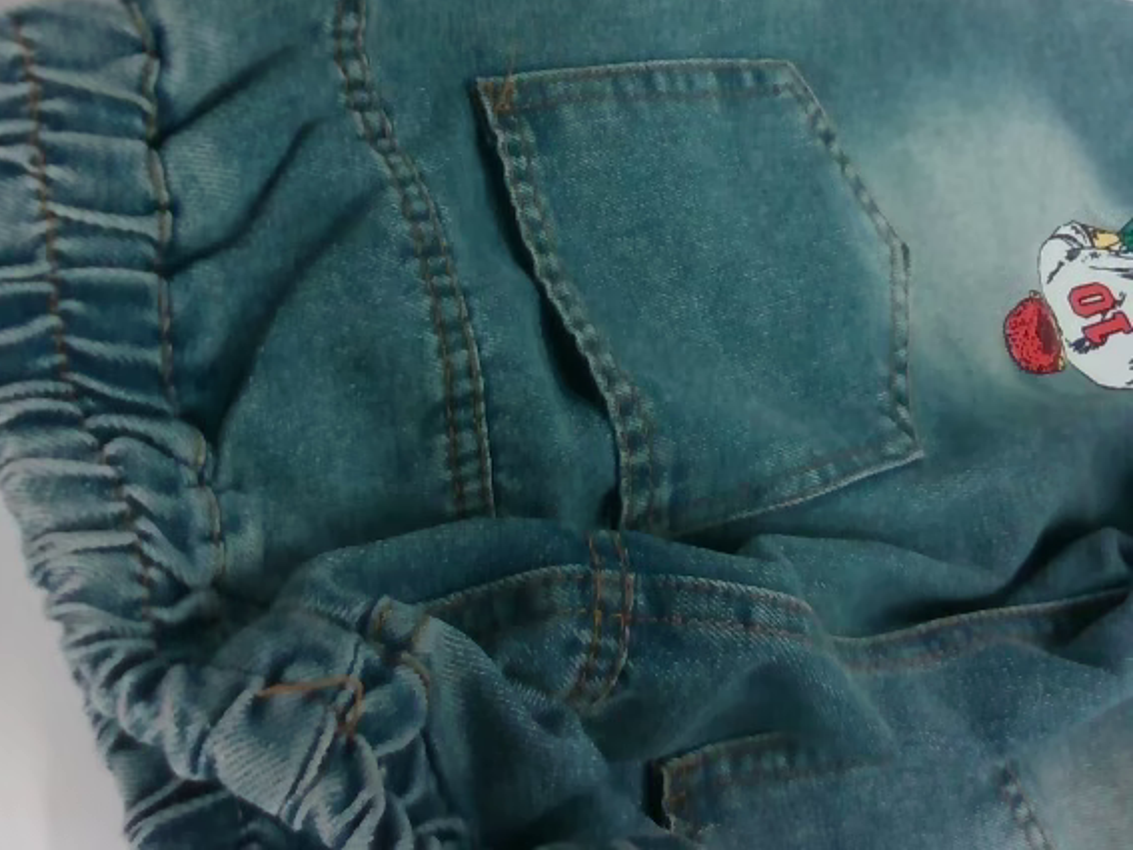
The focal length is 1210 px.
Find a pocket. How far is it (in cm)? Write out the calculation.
Pixel: (718, 259)
Edge pixels: (652, 65), (802, 498)
Size in the image = sqrt((802 - 652)^2 + (498 - 65)^2) = 458 px
Actual size: about 11.4 cm
Depth = focal length * actual size / size in the image = 1210 * 11.4 / 458 = 30.1 cm
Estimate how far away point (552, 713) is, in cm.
22.5
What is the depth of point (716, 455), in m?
0.281
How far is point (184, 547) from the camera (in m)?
0.210
